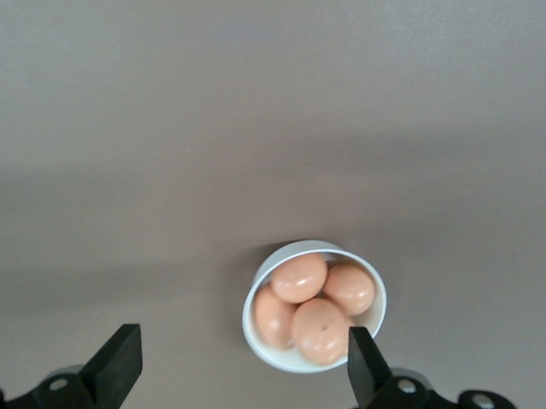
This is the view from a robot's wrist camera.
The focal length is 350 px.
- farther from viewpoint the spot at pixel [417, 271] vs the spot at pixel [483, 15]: the spot at pixel [417, 271]
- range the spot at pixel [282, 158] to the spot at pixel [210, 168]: 5.9 cm
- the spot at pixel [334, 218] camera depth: 31.2 cm
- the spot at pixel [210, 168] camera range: 28.5 cm
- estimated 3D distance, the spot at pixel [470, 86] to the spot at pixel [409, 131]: 6.1 cm
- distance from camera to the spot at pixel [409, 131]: 29.6 cm
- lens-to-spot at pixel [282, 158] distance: 29.0 cm
